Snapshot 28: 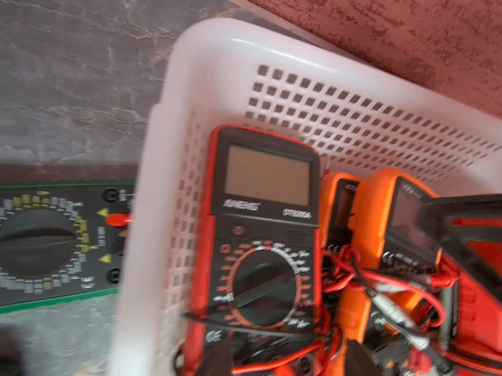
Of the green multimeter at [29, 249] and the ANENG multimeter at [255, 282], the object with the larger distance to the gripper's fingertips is the green multimeter.
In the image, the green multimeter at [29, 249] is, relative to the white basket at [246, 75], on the left.
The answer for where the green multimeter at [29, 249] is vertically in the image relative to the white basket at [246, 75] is down.
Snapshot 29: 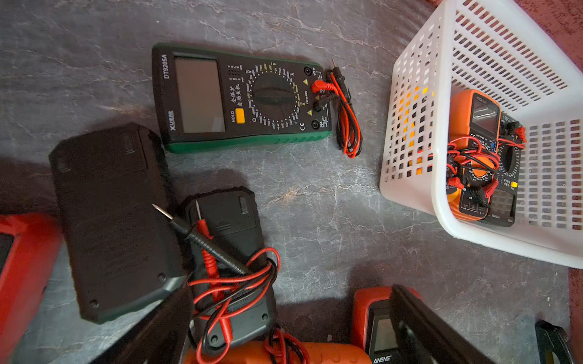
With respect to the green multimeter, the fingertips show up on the right side of the frame.
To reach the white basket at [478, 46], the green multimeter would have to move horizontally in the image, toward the right.
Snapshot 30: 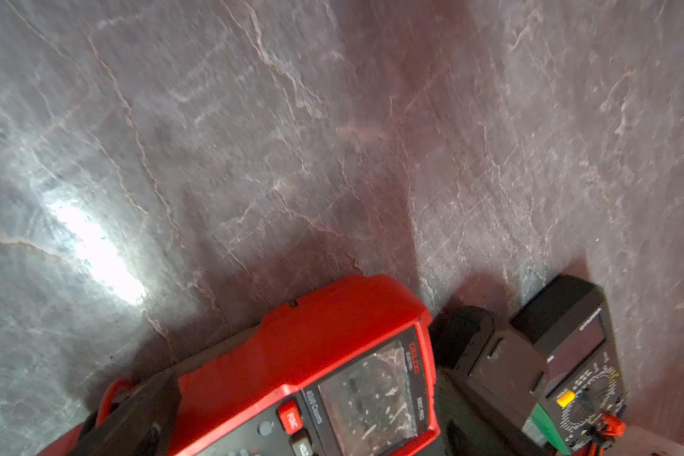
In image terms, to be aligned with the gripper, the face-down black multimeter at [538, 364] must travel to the left.
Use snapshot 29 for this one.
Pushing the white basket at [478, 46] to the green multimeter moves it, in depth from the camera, closer
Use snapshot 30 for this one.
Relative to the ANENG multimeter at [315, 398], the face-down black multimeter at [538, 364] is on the right in the image.
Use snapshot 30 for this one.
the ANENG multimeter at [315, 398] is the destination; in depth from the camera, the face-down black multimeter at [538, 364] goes closer
